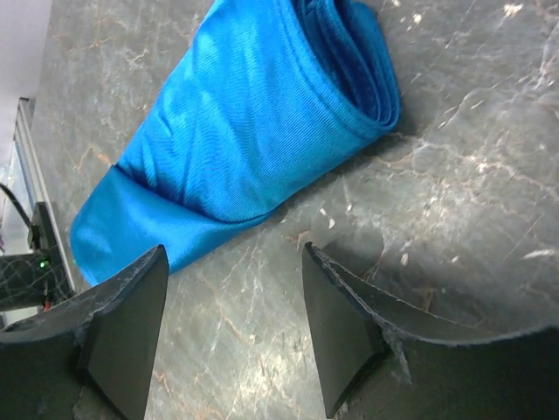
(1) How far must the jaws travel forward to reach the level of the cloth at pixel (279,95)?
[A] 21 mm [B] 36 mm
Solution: B
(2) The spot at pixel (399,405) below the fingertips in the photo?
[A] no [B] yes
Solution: B
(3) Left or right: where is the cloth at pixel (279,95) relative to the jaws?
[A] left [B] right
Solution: B
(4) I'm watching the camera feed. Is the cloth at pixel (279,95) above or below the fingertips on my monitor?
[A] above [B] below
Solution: A
